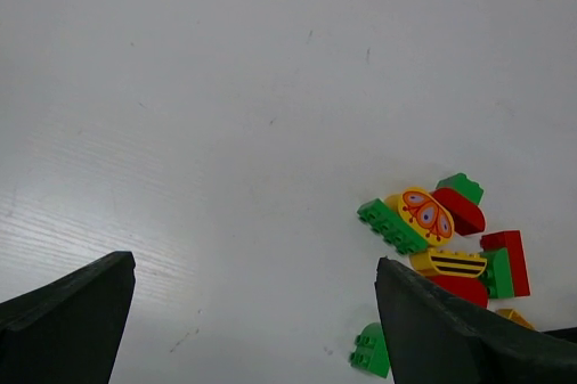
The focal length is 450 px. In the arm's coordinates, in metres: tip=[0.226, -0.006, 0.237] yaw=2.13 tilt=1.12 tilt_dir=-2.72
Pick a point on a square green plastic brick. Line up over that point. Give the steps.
Square green plastic brick: at (496, 280)
Spot straight below the gripper: (183, 295)
Gap right in the image ≈ 0.282 m
Gap up in the image ≈ 0.017 m
Image right, in the arm's axes = (cos(yaw), sin(yaw)) = (cos(2.13), sin(2.13)) = (-0.531, 0.848)
Image up, in the arm's axes = (-sin(yaw), cos(yaw)) = (-0.848, -0.531)
Move = gap right * image right + gap up * image up = 0.282 * (-0.531, 0.848) + 0.017 * (-0.848, -0.531) = (-0.164, 0.230) m
New position = tip + move = (0.226, -0.006) + (-0.164, 0.230) = (0.062, 0.224) m
Distance to move = sqrt((-0.164)^2 + 0.230^2) = 0.282 m
Lined up before moving (within 0.02 m)? 0.282 >= 0.02, so no
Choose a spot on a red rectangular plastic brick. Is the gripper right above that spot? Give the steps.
Red rectangular plastic brick: at (504, 239)
Spot straight below the gripper: (183, 295)
Gap right in the image ≈ 0.296 m
Gap up in the image ≈ 0.057 m
Image right, in the arm's axes = (cos(yaw), sin(yaw)) = (cos(2.13), sin(2.13)) = (-0.531, 0.848)
Image up, in the arm's axes = (-sin(yaw), cos(yaw)) = (-0.848, -0.531)
Move = gap right * image right + gap up * image up = 0.296 * (-0.531, 0.848) + 0.057 * (-0.848, -0.531) = (-0.206, 0.221) m
New position = tip + move = (0.226, -0.006) + (-0.206, 0.221) = (0.020, 0.215) m
Distance to move = sqrt((-0.206)^2 + 0.221^2) = 0.302 m
Lined up (within 0.02 m)? 0.302 >= 0.02, so no
